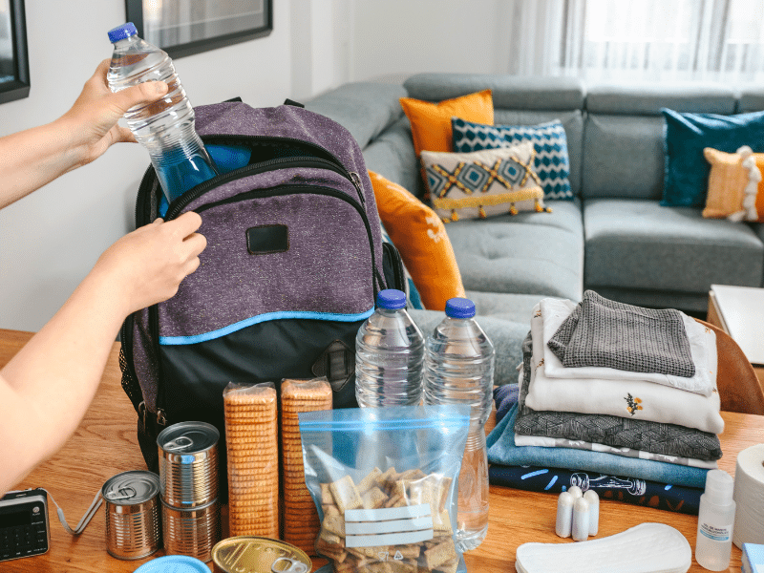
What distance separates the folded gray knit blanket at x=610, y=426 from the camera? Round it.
122 cm.

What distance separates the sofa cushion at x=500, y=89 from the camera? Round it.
345 cm.

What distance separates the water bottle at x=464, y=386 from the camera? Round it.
126 cm.

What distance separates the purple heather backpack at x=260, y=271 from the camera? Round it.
118 cm.

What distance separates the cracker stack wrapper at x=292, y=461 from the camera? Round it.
112 cm.

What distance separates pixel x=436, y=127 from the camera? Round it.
320 cm.

